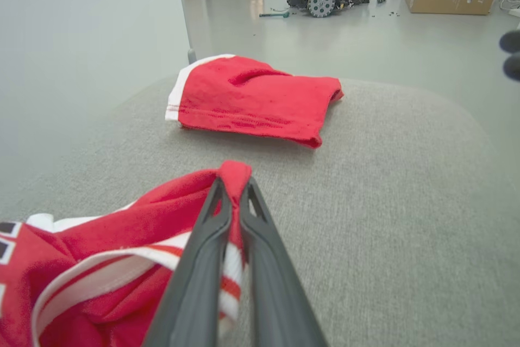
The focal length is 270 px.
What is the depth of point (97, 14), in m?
0.618
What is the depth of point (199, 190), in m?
0.122
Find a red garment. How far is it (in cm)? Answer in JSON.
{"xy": [232, 96], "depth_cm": 25.0}
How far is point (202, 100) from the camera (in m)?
0.261
